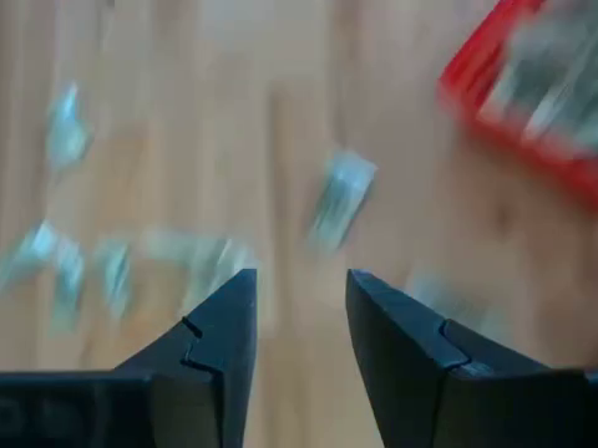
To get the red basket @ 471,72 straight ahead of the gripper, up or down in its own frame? up
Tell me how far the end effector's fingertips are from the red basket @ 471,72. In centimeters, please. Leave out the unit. 14.4
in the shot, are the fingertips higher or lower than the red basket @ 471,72 lower
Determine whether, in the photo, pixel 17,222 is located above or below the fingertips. above
